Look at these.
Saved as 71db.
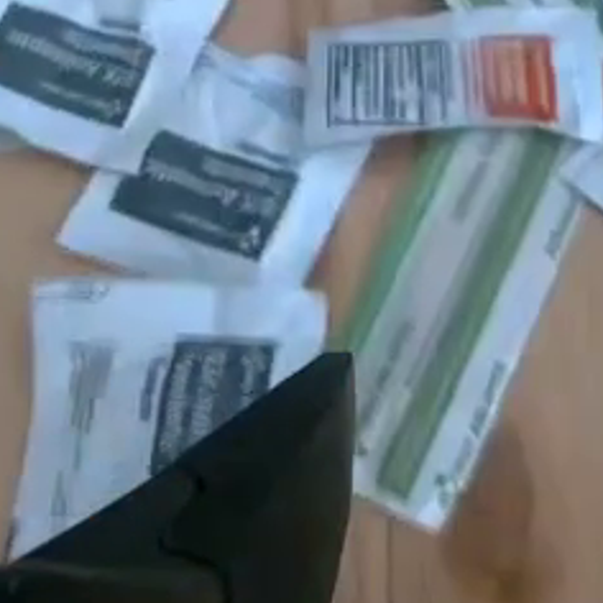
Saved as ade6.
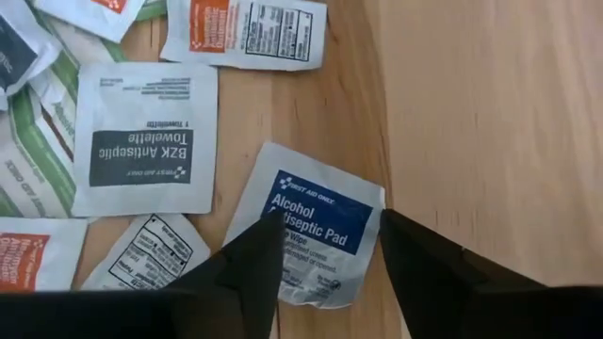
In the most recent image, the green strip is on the left.
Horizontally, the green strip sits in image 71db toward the right.
